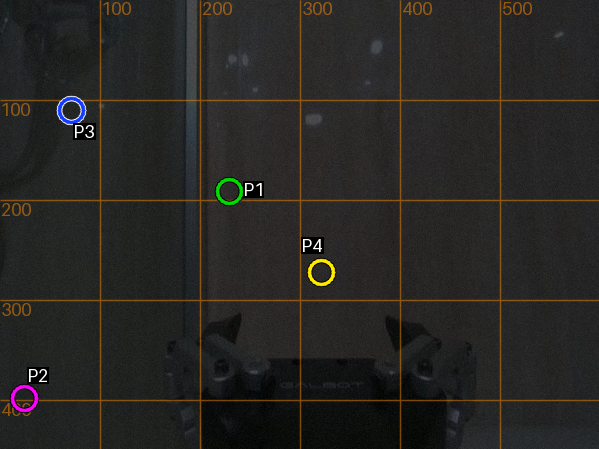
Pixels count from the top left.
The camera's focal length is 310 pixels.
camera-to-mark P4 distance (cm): 57
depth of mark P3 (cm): 57
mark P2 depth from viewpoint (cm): 55
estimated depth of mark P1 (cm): 59
